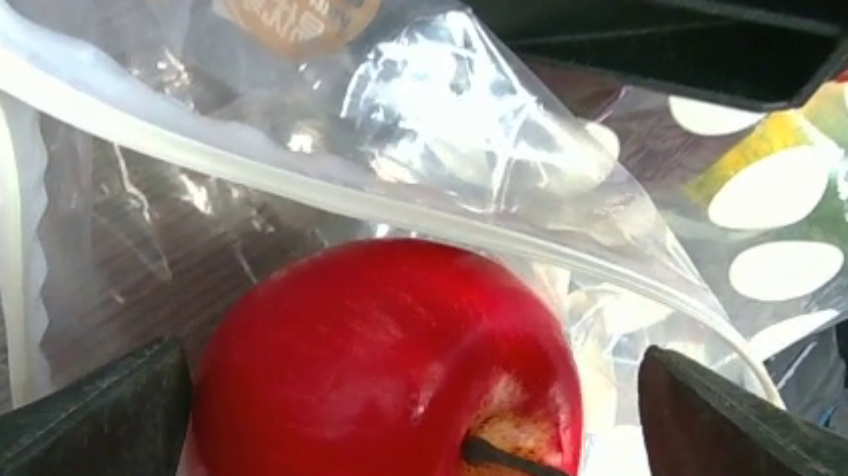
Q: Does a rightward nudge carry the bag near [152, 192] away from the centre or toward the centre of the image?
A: toward the centre
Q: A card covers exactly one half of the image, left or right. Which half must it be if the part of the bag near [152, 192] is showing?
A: right
